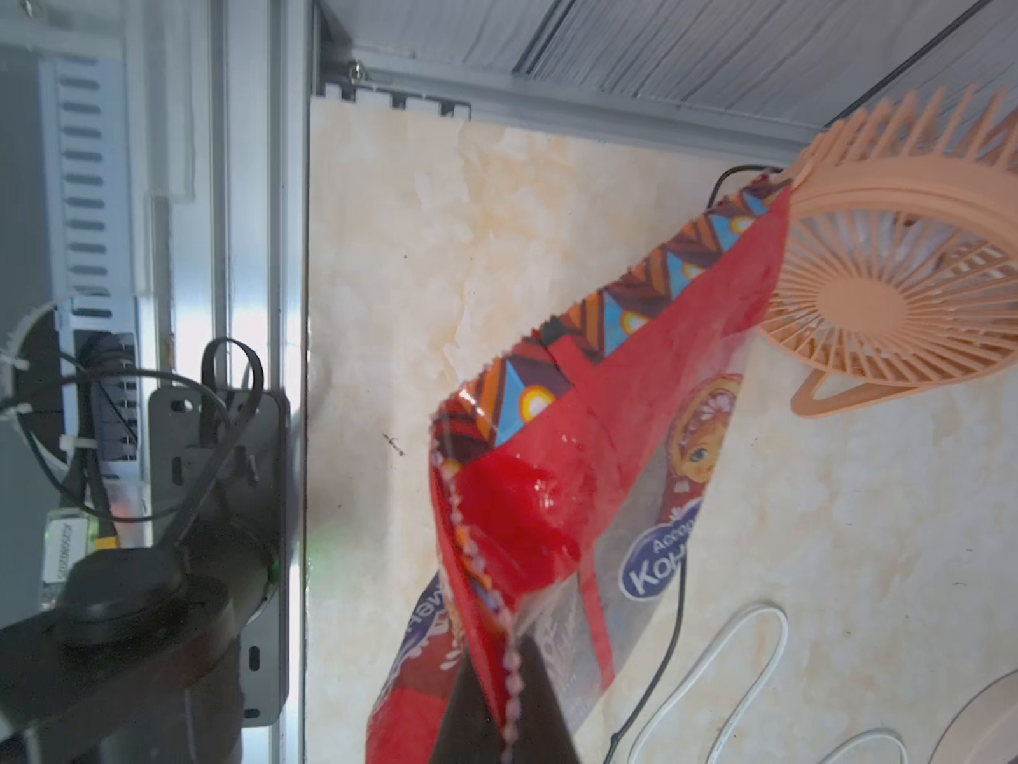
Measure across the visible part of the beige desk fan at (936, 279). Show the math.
Actual span ~ 12.2 cm
Endpoints: (893, 103), (962, 381)
Span in pixels = sqrt((962 - 893)**2 + (381 - 103)**2) = 286 px
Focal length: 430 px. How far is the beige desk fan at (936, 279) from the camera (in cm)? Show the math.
Depth = focal length * actual span / span in pixels = 430 * 12.2 / 286 = 18.3 cm
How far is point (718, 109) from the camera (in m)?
0.28
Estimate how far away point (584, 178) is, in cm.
27.0
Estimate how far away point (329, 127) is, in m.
0.24
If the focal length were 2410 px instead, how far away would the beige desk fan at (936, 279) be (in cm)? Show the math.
Depth = focal length * actual span / span in pixels = 2410 * 12.2 / 286 = 102.8 cm
